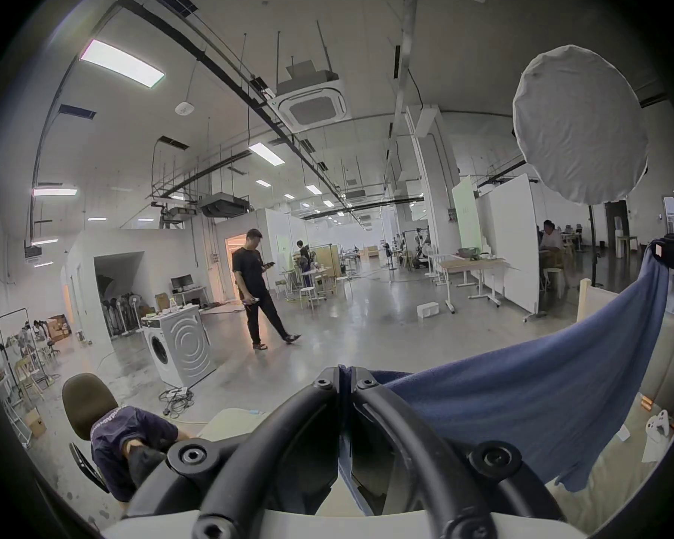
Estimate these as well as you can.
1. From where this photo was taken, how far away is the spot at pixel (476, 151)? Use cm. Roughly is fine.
About 510 cm
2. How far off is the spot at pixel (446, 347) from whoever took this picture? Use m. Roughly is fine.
About 1.99 m
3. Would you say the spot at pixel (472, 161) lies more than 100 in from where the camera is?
Yes
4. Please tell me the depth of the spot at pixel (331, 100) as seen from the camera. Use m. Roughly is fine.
About 2.35 m
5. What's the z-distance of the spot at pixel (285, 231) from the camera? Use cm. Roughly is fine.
About 752 cm
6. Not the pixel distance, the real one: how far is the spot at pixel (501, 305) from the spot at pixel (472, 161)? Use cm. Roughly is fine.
About 497 cm
